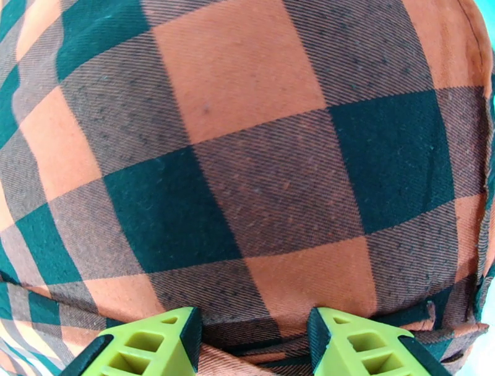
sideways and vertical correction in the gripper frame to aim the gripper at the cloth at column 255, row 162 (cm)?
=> 0.2cm to the left, then 5.7cm up
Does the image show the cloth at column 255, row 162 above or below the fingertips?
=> Above
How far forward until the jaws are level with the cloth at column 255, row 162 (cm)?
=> 1.4cm
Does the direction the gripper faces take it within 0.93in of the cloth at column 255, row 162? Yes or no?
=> No
